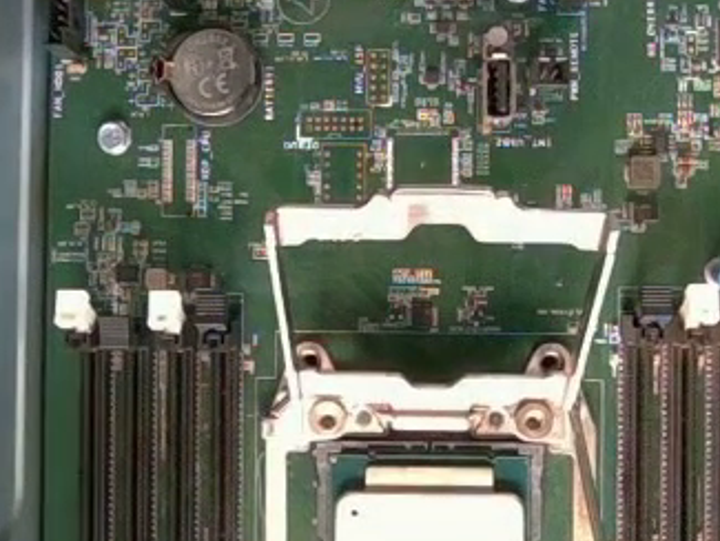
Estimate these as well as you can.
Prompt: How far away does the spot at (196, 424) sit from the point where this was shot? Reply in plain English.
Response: In this image, the depth of the spot at (196, 424) is roughly 8.0in.

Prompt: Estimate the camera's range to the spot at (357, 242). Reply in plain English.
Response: From the viewpoint of this photo, the spot at (357, 242) is 8.0in away.

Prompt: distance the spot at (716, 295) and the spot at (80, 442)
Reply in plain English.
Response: distance from the spot at (716, 295) to the spot at (80, 442) is roughly 5.7in

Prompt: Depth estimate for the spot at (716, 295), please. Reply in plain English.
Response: The distance between the lens and the spot at (716, 295) is 7.2in.

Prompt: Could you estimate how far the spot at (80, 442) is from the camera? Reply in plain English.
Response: In camera coordinates, the spot at (80, 442) has a depth of 8.0in.

